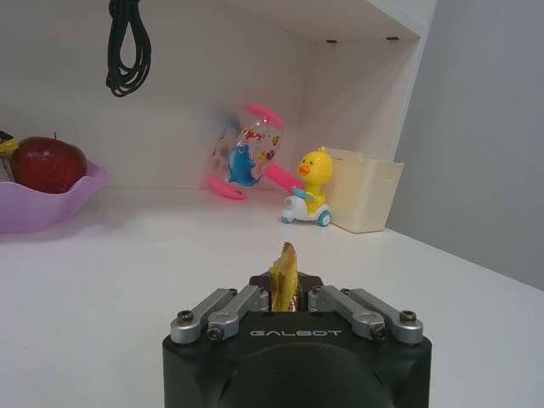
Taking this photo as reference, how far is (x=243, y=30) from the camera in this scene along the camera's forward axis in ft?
2.08

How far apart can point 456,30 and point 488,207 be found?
0.42 metres

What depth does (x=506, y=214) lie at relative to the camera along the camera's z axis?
72.0 centimetres

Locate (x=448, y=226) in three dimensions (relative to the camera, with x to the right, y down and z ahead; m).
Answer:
(0.439, 0.049, 0.804)

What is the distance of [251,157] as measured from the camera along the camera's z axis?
61.1cm

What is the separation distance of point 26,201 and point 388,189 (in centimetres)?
51.8

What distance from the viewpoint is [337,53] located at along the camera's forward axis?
0.71 metres

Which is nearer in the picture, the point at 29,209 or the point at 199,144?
the point at 29,209

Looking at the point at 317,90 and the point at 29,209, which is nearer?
the point at 29,209

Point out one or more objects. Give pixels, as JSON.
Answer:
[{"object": "small gold-yellow crinkly packet", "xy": [282, 274]}]

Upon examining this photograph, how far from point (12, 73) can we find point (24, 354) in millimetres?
420

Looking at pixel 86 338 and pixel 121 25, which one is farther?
pixel 121 25

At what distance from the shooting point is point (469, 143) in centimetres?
75.4

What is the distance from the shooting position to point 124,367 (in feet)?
0.65

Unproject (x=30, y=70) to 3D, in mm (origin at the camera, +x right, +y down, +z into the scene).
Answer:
(-331, -188, 455)

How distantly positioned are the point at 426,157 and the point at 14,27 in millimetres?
833

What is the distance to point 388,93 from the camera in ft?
2.05

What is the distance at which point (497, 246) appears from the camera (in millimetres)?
737
